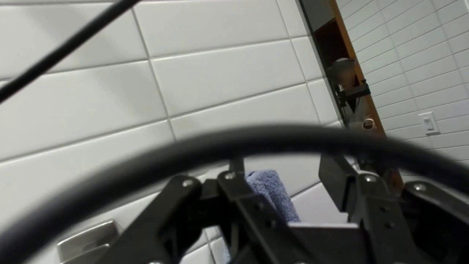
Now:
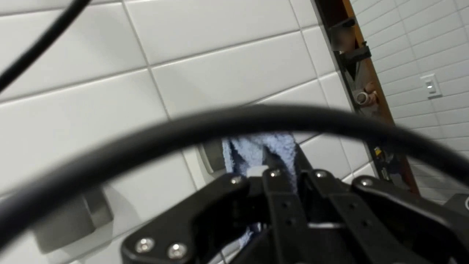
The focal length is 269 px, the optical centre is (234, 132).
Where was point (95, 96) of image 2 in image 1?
[118, 146]
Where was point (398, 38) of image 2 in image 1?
[396, 76]
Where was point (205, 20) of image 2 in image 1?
[220, 74]
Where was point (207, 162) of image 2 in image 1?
hidden
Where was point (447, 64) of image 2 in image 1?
[444, 103]
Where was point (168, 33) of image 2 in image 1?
[187, 87]
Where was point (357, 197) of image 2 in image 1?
on the gripper
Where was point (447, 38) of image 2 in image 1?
[443, 79]
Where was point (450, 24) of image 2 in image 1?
[445, 66]
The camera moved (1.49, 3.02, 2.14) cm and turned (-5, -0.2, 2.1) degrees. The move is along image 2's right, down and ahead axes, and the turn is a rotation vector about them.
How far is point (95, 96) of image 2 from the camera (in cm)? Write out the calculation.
In image 1: (118, 146)
Lens distortion: small
Corrected for the turn = (118, 146) rotated by (5, 0.2, -2.1) degrees = (119, 127)
Parallax in y = 127 - 96 = 31 px
Pixels from centre = 127 - 132 = -5 px
Depth = (focal length * move down - pixels from centre * move ahead) / parallax = (269 * 3.02 - (-5) * 2.14) / 31 = (812.38 - (-10.7)) / 31 = 823.08 / 31 = 26.6 cm
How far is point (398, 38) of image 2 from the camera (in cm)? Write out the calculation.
In image 1: (396, 76)
Lens distortion: small
Corrected for the turn = (396, 76) rotated by (5, 0.2, -2.1) degrees = (398, 45)
Parallax in y = 45 - 38 = 7 px, too small to triangulate
Depth by eye ≈ 142.9 cm
